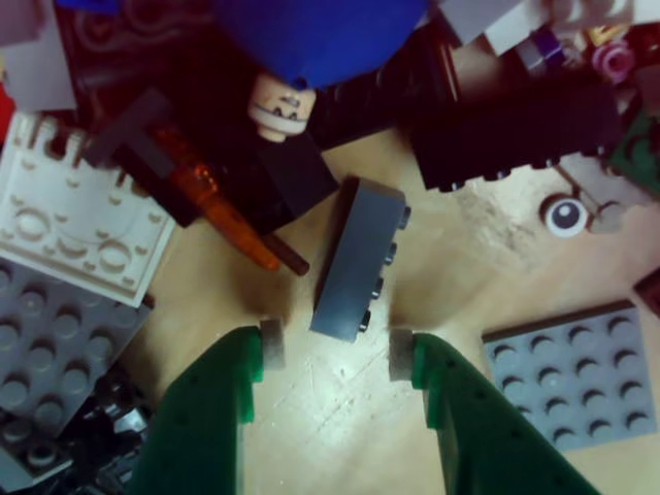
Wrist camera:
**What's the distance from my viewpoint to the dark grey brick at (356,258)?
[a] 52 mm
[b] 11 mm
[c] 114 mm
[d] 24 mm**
c

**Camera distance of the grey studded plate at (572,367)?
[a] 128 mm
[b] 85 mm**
a

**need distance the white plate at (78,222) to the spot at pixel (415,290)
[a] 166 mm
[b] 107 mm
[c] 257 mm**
b

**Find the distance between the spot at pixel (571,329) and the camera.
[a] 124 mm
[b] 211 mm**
a

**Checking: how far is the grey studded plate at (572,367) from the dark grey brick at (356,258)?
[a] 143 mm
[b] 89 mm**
b

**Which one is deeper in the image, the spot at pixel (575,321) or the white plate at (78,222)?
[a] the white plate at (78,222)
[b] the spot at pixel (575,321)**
b

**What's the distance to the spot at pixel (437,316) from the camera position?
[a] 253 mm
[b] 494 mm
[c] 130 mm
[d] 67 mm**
c

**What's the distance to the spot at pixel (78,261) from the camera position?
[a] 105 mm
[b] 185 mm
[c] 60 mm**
a

